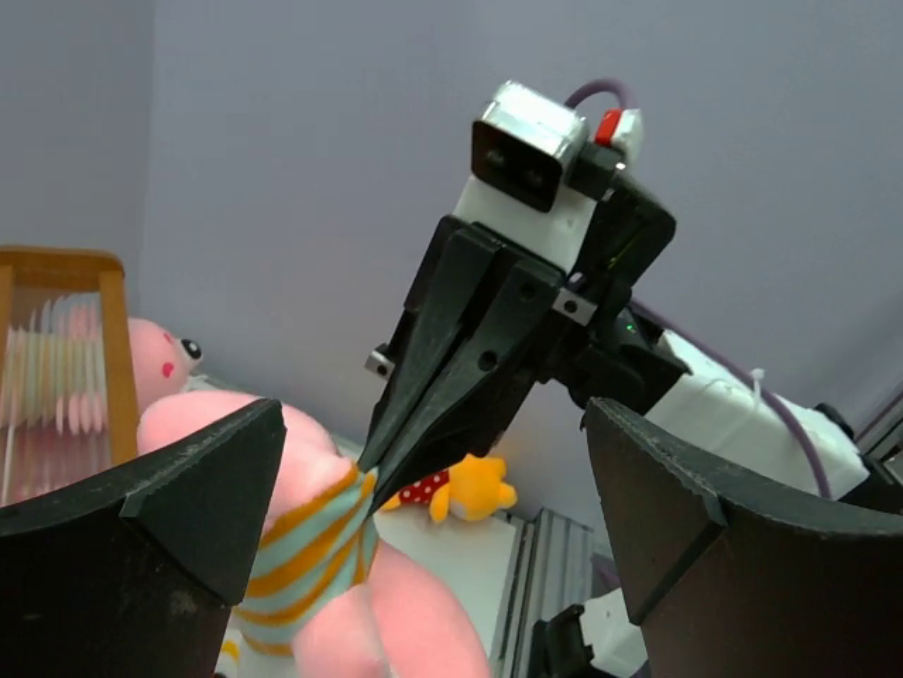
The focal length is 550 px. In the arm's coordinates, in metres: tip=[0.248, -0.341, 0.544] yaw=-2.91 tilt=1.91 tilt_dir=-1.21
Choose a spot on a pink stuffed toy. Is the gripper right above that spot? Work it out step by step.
Pink stuffed toy: at (392, 622)
Spot straight below the gripper: (361, 589)
Gap right in the image ≈ 0.015 m
Gap up in the image ≈ -0.003 m
Image right, in the arm's axes = (cos(yaw), sin(yaw)) = (cos(-2.91), sin(-2.91)) = (-0.973, -0.230)
Image up, in the arm's axes = (-sin(yaw), cos(yaw)) = (0.230, -0.973)
Move = gap right × image right + gap up × image up = 0.015 × (-0.973, -0.230) + (-0.003) × (0.230, -0.973) = (-0.015, -0.001) m
Target = tip + move = (0.248, -0.341) + (-0.015, -0.001) = (0.233, -0.342) m
Distance to move = √((-0.015)² + (-0.001)²) = 0.015 m
Lined up (within 0.02 m)? 0.015 < 0.02, so yes
